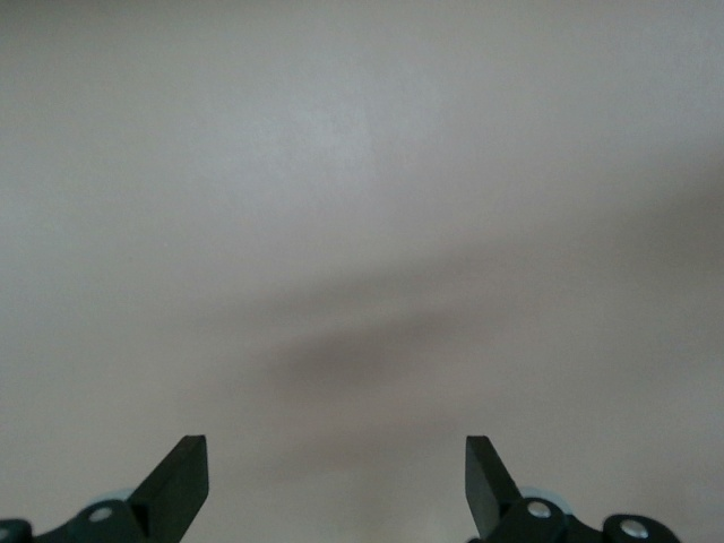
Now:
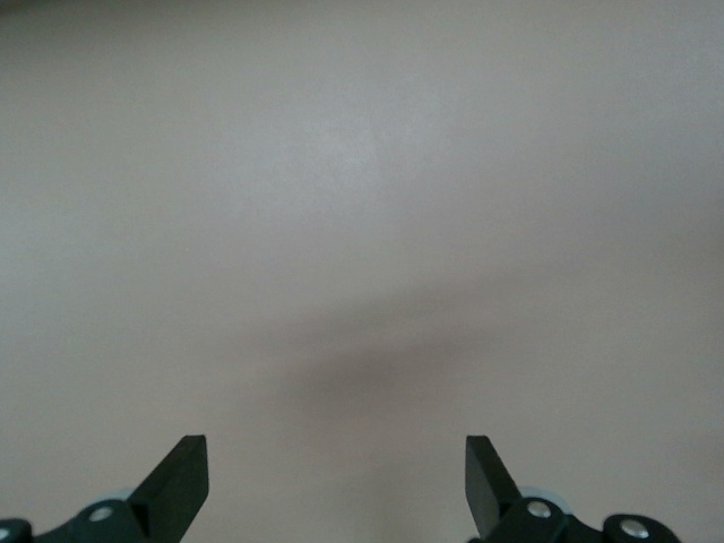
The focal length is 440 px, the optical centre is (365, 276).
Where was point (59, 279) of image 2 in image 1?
[23, 273]
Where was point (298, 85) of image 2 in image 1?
[290, 71]
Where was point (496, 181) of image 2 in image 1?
[494, 182]
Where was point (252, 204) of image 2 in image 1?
[238, 197]
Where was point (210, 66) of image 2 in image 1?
[195, 45]
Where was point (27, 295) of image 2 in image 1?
out of view
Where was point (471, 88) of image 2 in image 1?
[472, 83]
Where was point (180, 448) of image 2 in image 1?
on the gripper
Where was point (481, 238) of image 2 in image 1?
[477, 240]
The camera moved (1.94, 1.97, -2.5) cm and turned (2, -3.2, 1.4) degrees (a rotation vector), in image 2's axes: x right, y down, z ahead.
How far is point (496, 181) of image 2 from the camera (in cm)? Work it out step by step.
Same point in image 1: (494, 182)
Lens distortion: small
Corrected for the turn = (494, 182) rotated by (-2, 3.2, -1.4) degrees = (518, 193)
Disparity in x = 518 - 496 = 22 px
Pixels from centre = 518 - 365 = 153 px
Depth = (focal length · move right - pixels from centre · move ahead) / disparity = (440 · 1.94 - 153 · (-2.5)) / 22 = (853.6 - (-382.5)) / 22 = 1236.1 / 22 = 56.2 cm
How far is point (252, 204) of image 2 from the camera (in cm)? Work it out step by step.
Same point in image 1: (238, 197)
Lens distortion: small
Corrected for the turn = (238, 197) rotated by (-2, 3.2, -1.4) degrees = (263, 217)
Disparity in y = 217 - 204 = 13 px
Pixels from centre = 217 - 276 = -59 px
Depth = (focal length · move down - pixels from centre · move ahead) / disparity = (440 · 1.97 - (-59) · (-2.5)) / 13 = (866.8 - 147.5) / 13 = 719.3 / 13 = 55.3 cm
